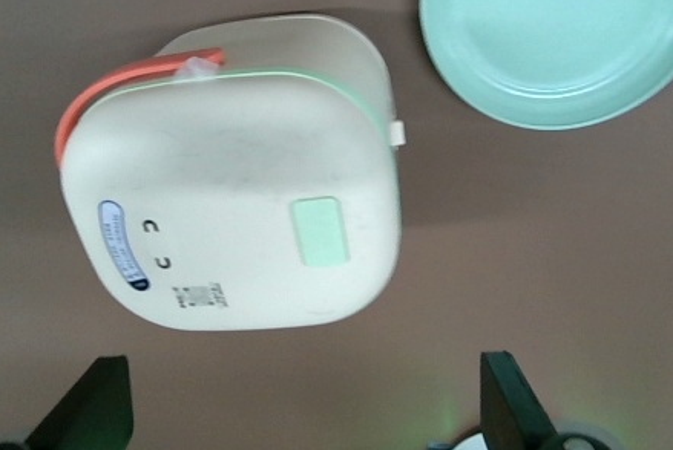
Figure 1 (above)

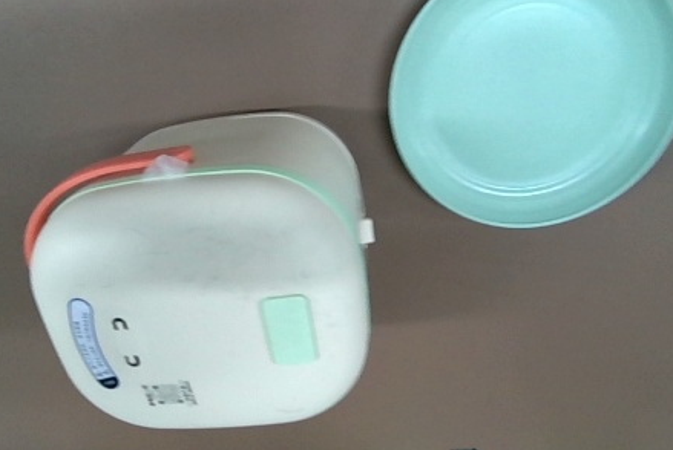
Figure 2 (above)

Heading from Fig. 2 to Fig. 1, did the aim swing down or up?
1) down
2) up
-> 1)
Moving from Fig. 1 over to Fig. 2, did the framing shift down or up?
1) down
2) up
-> 2)
